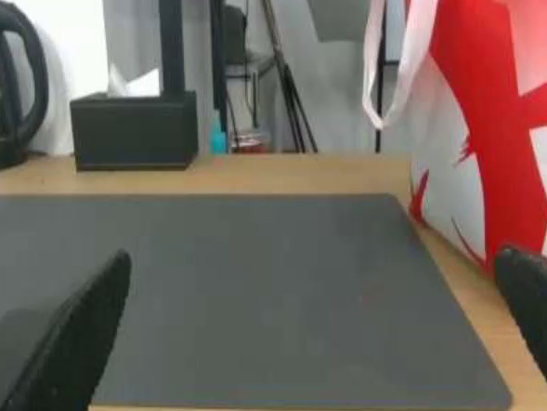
**Question:** Please, the length of the black tissue box at (120, 133)? Roughly is fine. Tell me briefly.
**Answer:** Judging from the image, the black tissue box at (120, 133) is about 21 centimeters long.

